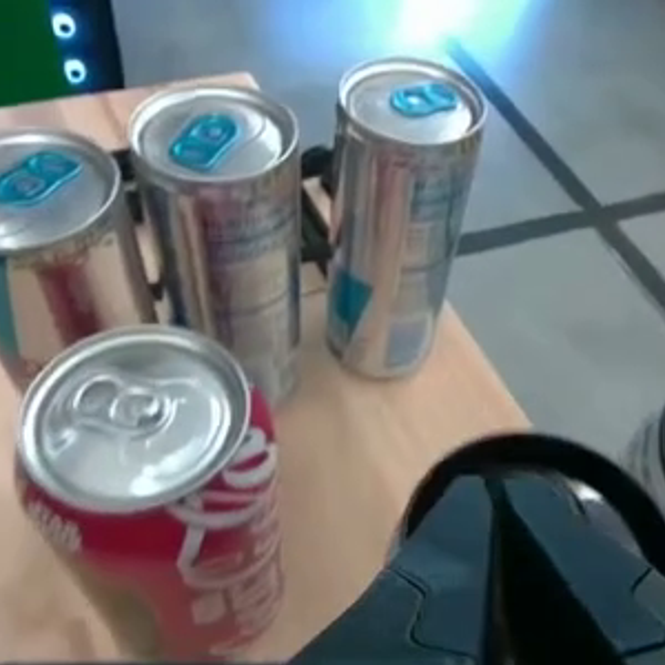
| the blue-topped silver can at <411, 109> breadth | 1.9 in. |
| the blue-topped silver can at <411, 109> actual length | 5.4 in. |
| depth to the Coca-Cola can at <145, 446> | 6.8 in. |
